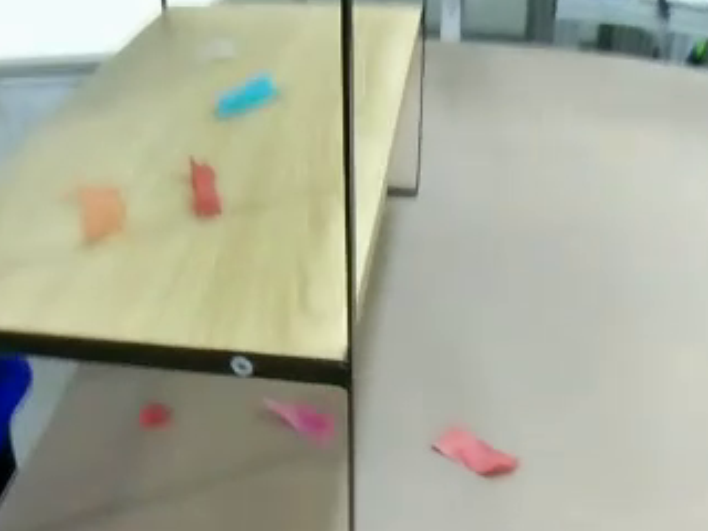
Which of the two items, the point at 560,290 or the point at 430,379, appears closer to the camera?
the point at 430,379

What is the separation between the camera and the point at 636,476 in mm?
430

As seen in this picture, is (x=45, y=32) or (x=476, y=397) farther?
(x=45, y=32)

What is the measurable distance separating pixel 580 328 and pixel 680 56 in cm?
162.3

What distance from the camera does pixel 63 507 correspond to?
40.7 centimetres

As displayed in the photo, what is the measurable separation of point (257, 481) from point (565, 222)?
1.169ft

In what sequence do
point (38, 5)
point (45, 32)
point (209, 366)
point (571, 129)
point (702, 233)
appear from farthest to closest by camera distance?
point (38, 5) > point (45, 32) > point (571, 129) > point (702, 233) > point (209, 366)

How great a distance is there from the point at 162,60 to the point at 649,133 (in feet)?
1.723

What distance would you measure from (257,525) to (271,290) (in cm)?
16.4

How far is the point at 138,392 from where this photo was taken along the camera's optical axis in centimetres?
48.7

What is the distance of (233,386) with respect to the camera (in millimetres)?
491

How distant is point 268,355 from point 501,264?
360 millimetres

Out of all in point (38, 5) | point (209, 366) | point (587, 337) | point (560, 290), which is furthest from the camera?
point (38, 5)

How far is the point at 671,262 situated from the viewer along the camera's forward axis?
60.7cm

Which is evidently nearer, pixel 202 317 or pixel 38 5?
pixel 202 317

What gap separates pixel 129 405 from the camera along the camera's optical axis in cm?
47.7

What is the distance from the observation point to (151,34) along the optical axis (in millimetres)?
553

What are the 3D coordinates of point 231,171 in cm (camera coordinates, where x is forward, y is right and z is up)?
(37.7, -5.8, 4.5)

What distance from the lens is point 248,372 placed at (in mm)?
273

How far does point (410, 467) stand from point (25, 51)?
913 millimetres

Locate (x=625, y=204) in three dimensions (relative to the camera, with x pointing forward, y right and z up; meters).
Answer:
(0.679, 0.238, 0.057)

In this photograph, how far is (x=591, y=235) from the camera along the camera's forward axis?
0.637 m

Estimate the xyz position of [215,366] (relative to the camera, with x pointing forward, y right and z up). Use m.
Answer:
(0.273, -0.048, -0.034)
